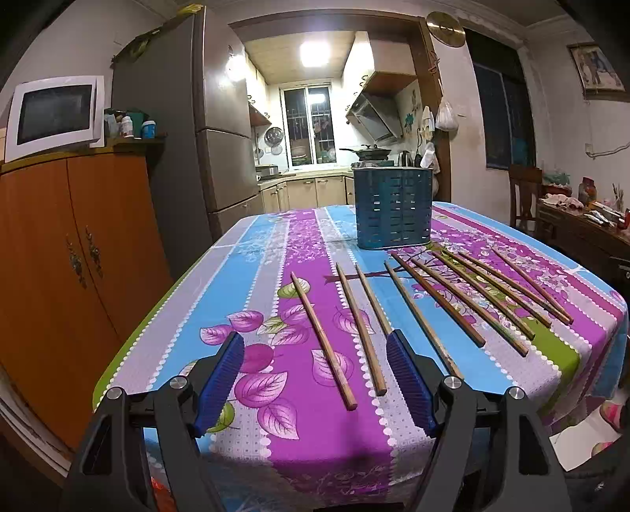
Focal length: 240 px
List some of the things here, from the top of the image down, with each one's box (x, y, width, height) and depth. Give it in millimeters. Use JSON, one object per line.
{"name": "gray refrigerator", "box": [111, 7, 152, 272], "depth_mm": 864}
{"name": "range hood", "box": [348, 93, 54, 51], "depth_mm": 2027}
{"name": "white plastic bag", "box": [435, 96, 23, 36], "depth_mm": 1230}
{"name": "black wok", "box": [339, 145, 52, 16], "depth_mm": 2212}
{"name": "teal plastic basket", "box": [354, 167, 79, 82], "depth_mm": 387}
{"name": "wooden chopstick", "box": [392, 254, 93, 94], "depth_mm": 215}
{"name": "wooden chopstick", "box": [411, 258, 117, 99], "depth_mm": 164}
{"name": "wooden chopstick", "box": [384, 261, 80, 119], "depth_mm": 162}
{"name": "wooden chopstick", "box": [336, 263, 51, 133], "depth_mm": 165}
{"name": "wooden chopstick", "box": [355, 264, 38, 73], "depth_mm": 221}
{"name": "wooden chopstick", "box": [290, 272, 68, 139], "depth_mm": 149}

